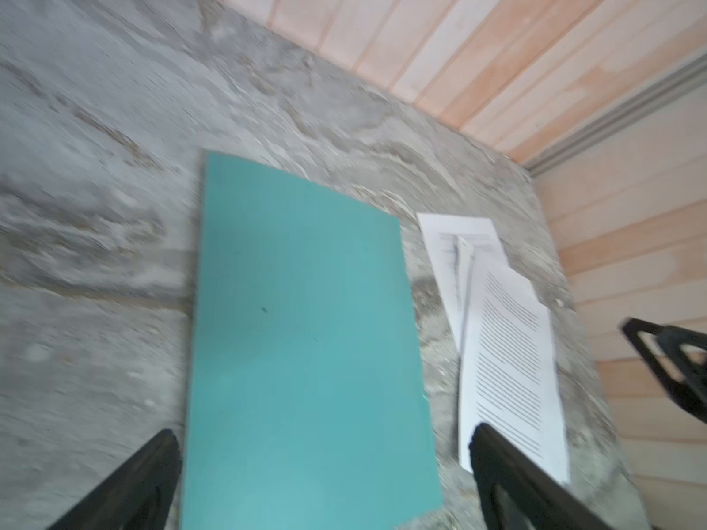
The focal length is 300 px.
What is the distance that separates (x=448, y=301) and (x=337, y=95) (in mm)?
310

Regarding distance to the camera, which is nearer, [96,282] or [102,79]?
[96,282]

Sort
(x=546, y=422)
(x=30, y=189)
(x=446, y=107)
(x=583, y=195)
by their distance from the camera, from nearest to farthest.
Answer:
(x=30, y=189) → (x=546, y=422) → (x=446, y=107) → (x=583, y=195)

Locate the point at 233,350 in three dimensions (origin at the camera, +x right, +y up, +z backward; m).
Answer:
(-0.097, -0.065, -0.228)

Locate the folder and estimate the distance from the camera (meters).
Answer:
(302,343), 0.270 meters

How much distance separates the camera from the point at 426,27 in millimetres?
466

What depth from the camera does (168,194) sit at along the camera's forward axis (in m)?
0.239

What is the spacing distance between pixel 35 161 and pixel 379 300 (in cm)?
31.5

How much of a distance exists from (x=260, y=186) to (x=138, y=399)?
0.190 metres

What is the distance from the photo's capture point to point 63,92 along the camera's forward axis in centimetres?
21.4

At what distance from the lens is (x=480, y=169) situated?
62.1 centimetres

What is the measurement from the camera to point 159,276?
215 mm

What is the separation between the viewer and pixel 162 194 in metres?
0.236

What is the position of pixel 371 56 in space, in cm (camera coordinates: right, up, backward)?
(2.6, 31.0, -48.6)

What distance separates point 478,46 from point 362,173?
1.010 feet

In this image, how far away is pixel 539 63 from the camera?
0.561 meters

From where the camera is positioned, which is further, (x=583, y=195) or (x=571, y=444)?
(x=583, y=195)

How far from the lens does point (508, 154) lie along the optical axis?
76.7 centimetres
